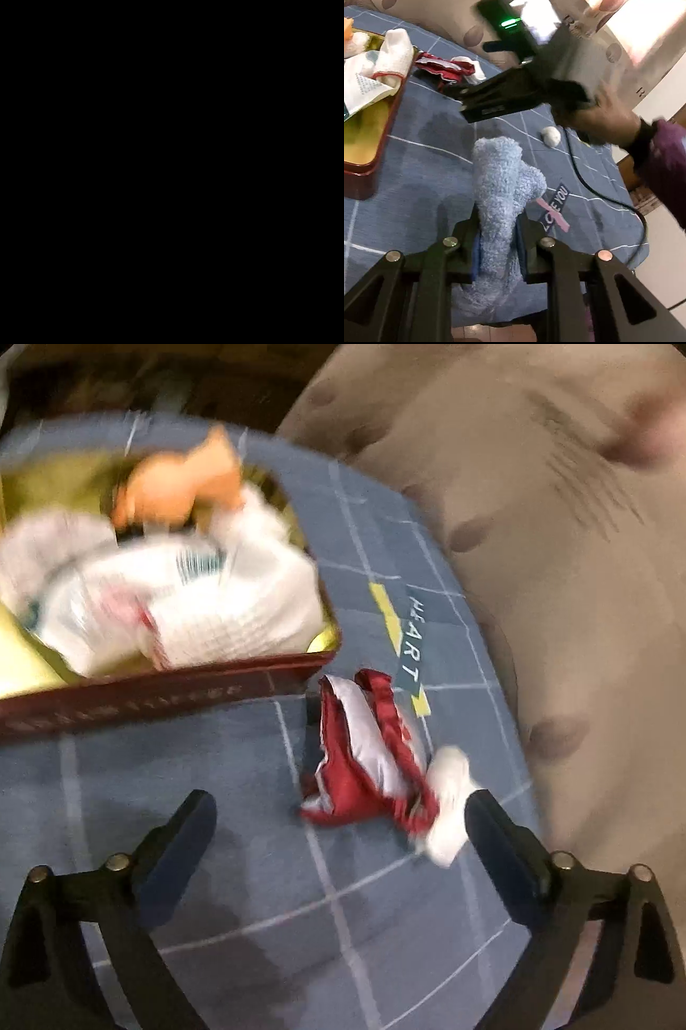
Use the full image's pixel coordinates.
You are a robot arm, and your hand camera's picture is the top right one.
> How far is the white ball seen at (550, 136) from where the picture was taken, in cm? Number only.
38.9
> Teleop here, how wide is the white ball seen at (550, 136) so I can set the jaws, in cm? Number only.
4.2
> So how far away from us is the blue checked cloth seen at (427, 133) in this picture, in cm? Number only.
22.4
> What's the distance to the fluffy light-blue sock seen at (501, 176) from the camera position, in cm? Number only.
9.7
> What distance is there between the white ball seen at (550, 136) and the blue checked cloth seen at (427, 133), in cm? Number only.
25.9
